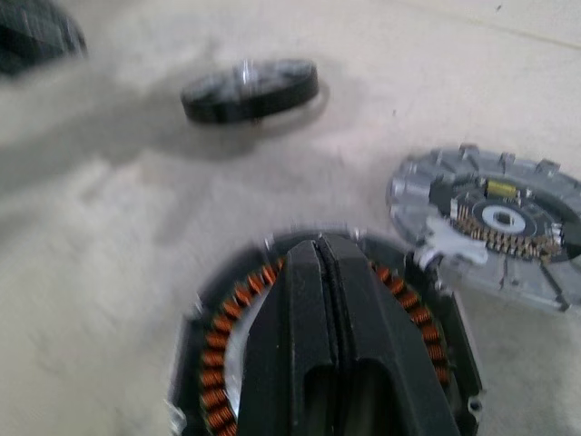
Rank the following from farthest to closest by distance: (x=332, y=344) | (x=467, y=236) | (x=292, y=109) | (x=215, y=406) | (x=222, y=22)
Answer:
(x=222, y=22) → (x=292, y=109) → (x=467, y=236) → (x=215, y=406) → (x=332, y=344)

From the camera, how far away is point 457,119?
7.65 inches

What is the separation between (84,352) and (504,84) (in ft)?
0.842

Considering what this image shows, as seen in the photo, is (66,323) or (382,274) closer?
(382,274)

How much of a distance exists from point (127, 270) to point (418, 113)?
0.180 m

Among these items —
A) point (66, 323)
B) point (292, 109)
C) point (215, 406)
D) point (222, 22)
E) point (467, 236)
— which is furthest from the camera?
point (222, 22)

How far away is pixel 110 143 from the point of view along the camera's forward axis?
0.846ft

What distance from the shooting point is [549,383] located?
11.4cm

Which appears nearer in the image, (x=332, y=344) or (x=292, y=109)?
(x=332, y=344)

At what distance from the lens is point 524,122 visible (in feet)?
0.595

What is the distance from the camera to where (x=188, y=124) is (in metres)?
0.250

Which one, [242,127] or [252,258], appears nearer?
[252,258]

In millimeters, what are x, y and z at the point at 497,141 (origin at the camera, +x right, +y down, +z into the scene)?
(106, -39, 178)

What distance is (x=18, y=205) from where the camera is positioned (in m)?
0.237

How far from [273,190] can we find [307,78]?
76 millimetres

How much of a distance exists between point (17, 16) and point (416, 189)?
0.150 metres

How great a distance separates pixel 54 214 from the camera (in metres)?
0.221

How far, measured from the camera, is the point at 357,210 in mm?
174

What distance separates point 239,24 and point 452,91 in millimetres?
212

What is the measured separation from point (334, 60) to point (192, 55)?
0.435 feet

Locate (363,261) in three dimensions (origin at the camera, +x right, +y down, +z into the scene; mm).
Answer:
(17, 9, 77)

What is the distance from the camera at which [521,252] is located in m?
0.128

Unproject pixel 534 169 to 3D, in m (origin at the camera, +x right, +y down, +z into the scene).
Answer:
(0.112, -0.022, 0.160)
